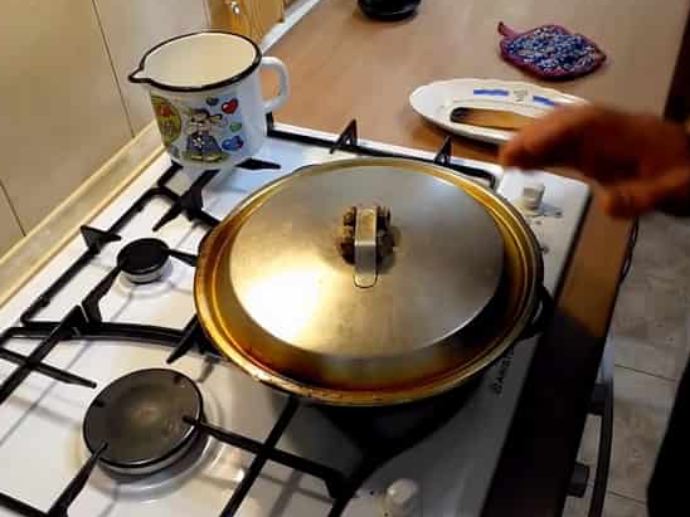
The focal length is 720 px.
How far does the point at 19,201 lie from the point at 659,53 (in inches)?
31.1

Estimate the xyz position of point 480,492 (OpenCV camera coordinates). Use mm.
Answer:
(95, 165, 507)

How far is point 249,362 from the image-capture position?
1.63ft

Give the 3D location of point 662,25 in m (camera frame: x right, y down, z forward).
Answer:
(0.44, -0.32, 1.00)

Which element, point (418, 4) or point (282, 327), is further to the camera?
point (418, 4)

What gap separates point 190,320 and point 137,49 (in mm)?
365

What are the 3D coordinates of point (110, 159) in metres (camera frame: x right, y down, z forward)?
(-0.26, -0.11, 0.81)

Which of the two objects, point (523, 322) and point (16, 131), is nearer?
point (523, 322)

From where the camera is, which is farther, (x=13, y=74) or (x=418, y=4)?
(x=418, y=4)

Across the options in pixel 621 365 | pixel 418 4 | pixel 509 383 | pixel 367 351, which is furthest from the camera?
pixel 621 365

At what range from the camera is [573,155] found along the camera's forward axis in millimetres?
345

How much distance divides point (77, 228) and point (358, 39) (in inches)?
18.9

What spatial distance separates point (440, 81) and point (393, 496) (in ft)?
1.92

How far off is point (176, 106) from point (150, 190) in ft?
0.39

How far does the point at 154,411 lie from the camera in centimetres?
55

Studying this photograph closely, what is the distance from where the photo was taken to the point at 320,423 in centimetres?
55

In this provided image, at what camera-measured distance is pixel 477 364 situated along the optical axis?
1.59 feet

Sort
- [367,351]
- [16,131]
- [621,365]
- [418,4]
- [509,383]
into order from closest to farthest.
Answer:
1. [367,351]
2. [509,383]
3. [16,131]
4. [418,4]
5. [621,365]

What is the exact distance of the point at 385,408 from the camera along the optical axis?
534 mm

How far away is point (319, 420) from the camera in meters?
0.56

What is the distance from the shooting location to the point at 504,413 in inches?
21.7

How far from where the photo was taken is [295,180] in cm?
64

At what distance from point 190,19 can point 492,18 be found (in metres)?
0.43
